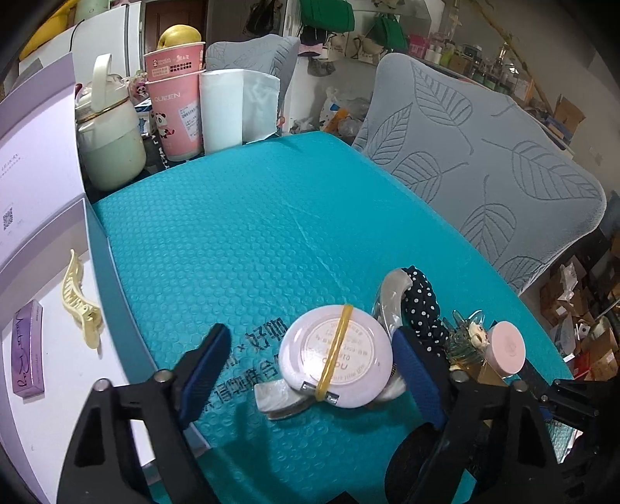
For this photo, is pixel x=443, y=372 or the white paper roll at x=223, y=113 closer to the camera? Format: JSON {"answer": "pixel x=443, y=372"}
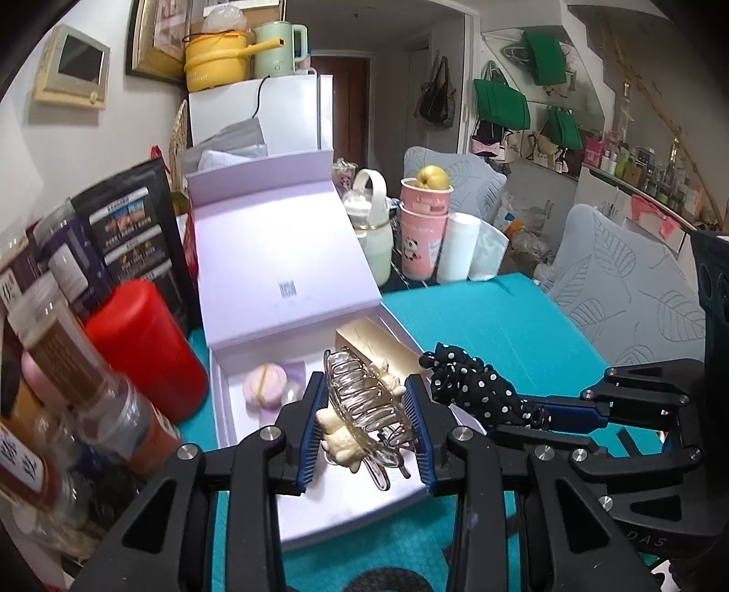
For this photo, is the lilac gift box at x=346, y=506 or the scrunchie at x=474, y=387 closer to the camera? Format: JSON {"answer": "scrunchie"}
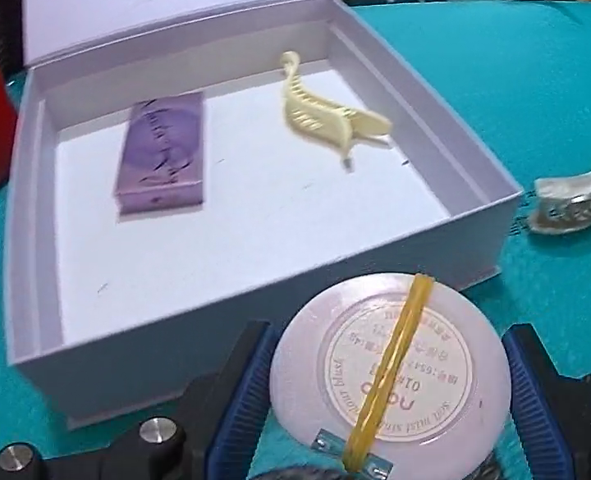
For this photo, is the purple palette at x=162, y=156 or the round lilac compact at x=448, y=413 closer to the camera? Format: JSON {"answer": "round lilac compact"}
